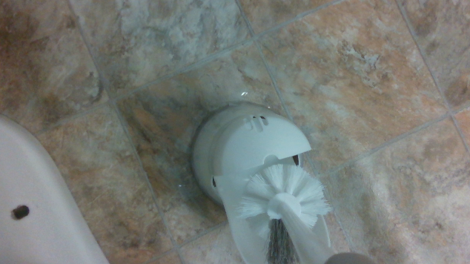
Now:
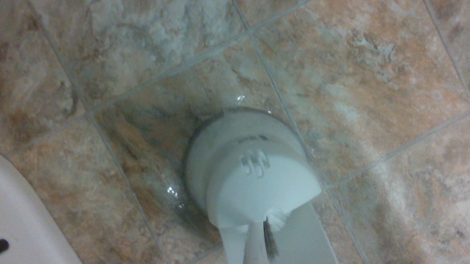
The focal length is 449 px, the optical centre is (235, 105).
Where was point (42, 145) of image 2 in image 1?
[70, 126]
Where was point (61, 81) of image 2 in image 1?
[90, 72]
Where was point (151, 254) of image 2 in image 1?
[156, 229]
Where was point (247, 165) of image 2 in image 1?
[250, 123]
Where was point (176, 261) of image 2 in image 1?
[178, 236]
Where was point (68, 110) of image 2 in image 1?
[94, 96]
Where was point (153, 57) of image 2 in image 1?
[171, 55]
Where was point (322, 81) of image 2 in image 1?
[315, 83]
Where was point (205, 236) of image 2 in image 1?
[208, 217]
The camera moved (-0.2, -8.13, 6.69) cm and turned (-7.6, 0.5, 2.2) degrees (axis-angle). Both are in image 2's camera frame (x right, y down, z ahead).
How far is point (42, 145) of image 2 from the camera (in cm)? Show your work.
Same point in image 1: (70, 126)
Lens distortion: small
Corrected for the turn = (70, 126) rotated by (7.6, -0.5, -2.2) degrees = (65, 73)
Shift in y = 73 − 145 = -72 px
Pixels from centre = 73 − 105 = -32 px
Depth = (focal length × move down − pixels from centre × move ahead) ÷ shift = (449 × (-8.13) − (-32) × 6.69) ÷ (-72) = (-3650.37 − (-214.08)) ÷ (-72) = -3436.29 ÷ (-72) = 47.7 cm
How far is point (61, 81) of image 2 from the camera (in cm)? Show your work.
Same point in image 1: (90, 72)
Lens distortion: small
Corrected for the turn = (90, 72) rotated by (7.6, -0.5, -2.2) degrees = (81, 17)
Shift in y = 17 − 81 = -64 px
Pixels from centre = 17 − 105 = -88 px
Depth = (focal length × move down − pixels from centre × move ahead) ÷ shift = (449 × (-8.13) − (-88) × 6.69) ÷ (-64) = (-3650.37 − (-588.72)) ÷ (-64) = -3061.65 ÷ (-64) = 47.8 cm
